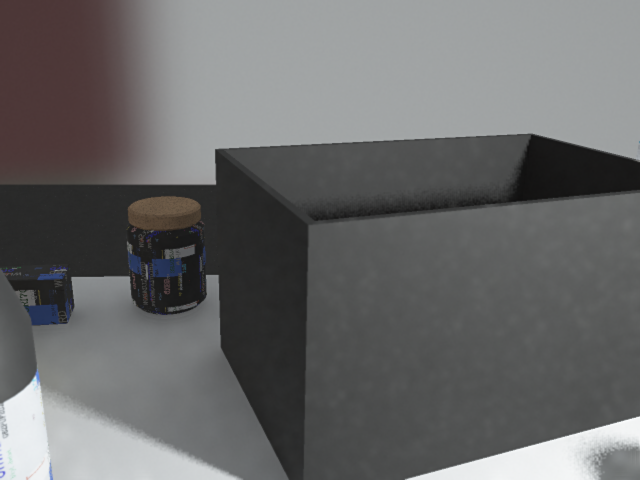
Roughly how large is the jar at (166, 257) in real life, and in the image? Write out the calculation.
True span ≈ 11.1 cm
Edge pixels: (164, 197), (168, 314)
Apparent span = √((168 - 164)² + (314 - 197)²) = 117 px
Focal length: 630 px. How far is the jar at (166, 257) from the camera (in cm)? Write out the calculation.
Depth = focal length · true span / apparent span = 630 · 11.1 / 117 = 59.8 cm
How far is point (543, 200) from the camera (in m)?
0.364
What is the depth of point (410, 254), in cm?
33.7
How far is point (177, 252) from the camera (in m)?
0.573
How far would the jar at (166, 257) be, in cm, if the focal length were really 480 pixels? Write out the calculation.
Depth = focal length · true span / apparent span = 480 · 11.1 / 117 = 45.5 cm
